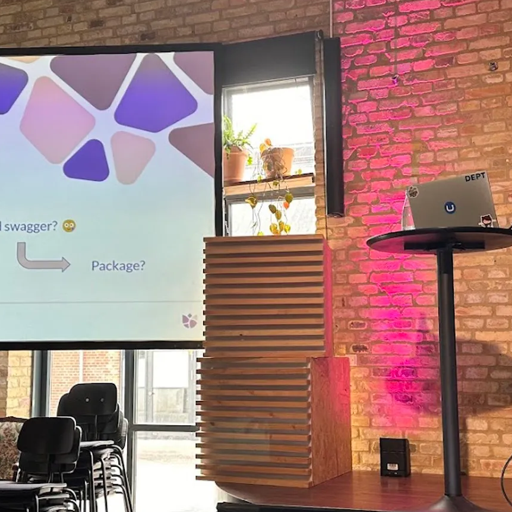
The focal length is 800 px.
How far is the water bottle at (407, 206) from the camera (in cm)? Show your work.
Opposite edges: (410, 185), (408, 230)
Real size: about 24.6 cm
Size in the image = sqrt((410 - 408)^2 + (230 - 185)^2) = 45 px
Distance = focal length * real size / size in the image = 800 * 24.6 / 45 = 437.3 cm
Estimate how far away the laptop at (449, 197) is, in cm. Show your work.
Opposite edges: (402, 212), (495, 209)
Real size: about 39.1 cm
Size in the image = sqrt((495 - 402)^2 + (212 - 209)^2) = 93 px
Distance = focal length * real size / size in the image = 800 * 39.1 / 93 = 336.3 cm
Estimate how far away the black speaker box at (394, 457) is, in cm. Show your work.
Opposite edges: (394, 437), (394, 476)
Real size: about 23.1 cm
Size in the image = 476 - 437 = 39 px
Distance = focal length * real size / size in the image = 800 * 23.1 / 39 = 473.8 cm
